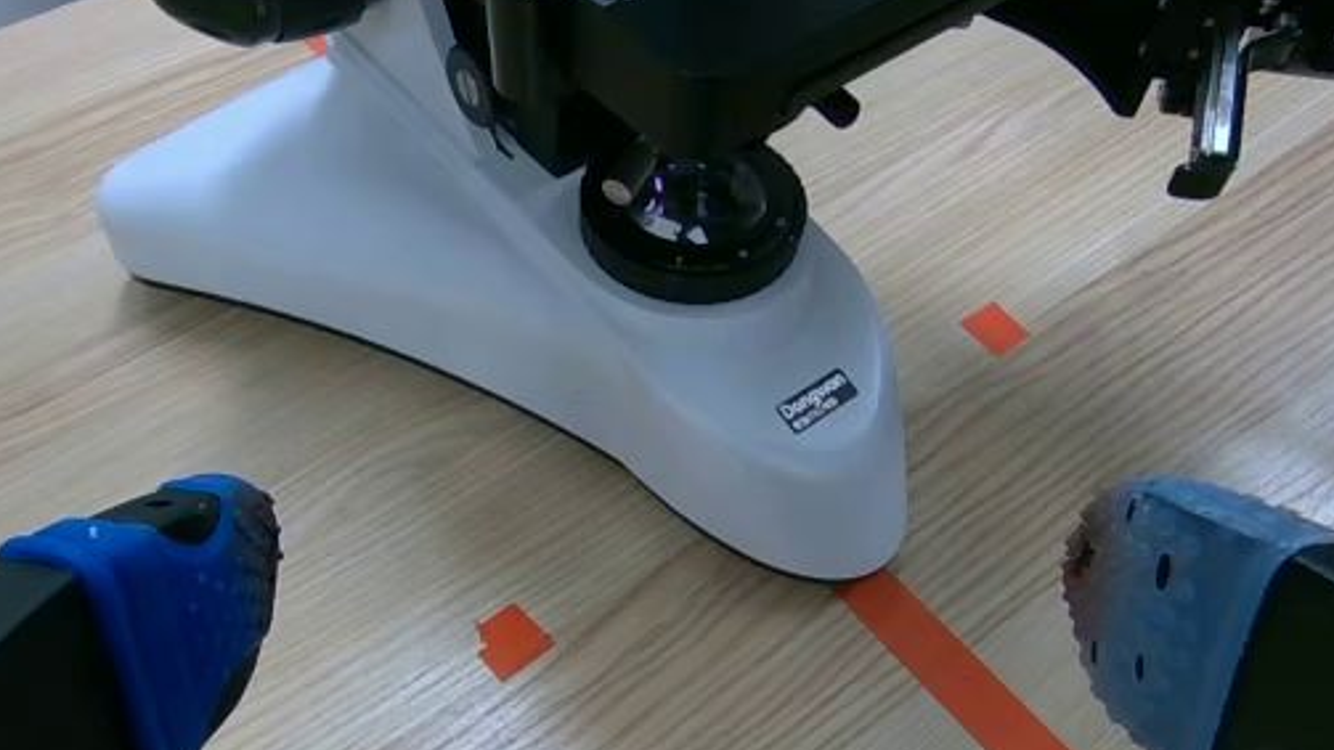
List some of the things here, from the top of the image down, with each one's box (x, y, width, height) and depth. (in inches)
- orange tape strip: [960, 302, 72, 56]; 15.1 in
- orange tape strip: [477, 604, 77, 77]; 12.4 in

